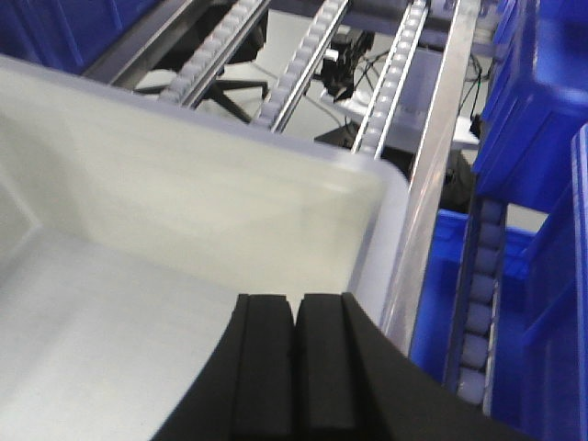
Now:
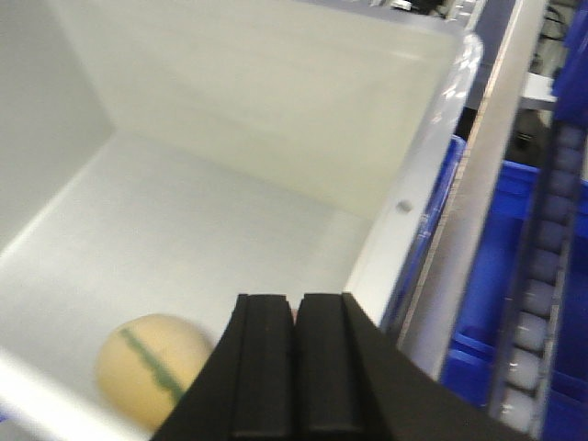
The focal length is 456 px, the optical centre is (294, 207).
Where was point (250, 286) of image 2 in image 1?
hidden
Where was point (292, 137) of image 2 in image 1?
[226, 242]
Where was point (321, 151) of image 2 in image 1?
[256, 255]
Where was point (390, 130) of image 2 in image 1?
[325, 244]
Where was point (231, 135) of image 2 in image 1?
[162, 236]
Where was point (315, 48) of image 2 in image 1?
[245, 174]
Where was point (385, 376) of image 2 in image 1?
on the gripper
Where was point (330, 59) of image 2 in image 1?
[261, 184]
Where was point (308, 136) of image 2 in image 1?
[242, 243]
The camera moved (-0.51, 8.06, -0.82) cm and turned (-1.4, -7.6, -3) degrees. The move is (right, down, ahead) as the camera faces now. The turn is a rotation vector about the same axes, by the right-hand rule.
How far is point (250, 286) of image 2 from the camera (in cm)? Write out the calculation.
Match in image 1: hidden, so can't triangulate
Depth ≈ 41.8 cm
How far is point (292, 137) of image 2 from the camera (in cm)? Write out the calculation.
Match in image 1: (226, 242)
Lens distortion: small
Corrected for the turn = (226, 242) rotated by (1.4, 7.6, 3) degrees = (286, 228)
Parallax in y = 228 - 137 = 91 px
Pixels from centre = 228 - 207 = 21 px
Depth = (focal length * move down - pixels from centre * move ahead) / parallax = (456 * 8.06 - 21 * (-0.82)) / 91 = (3675.36 - (-17.22)) / 91 = 3692.58 / 91 = 40.6 cm
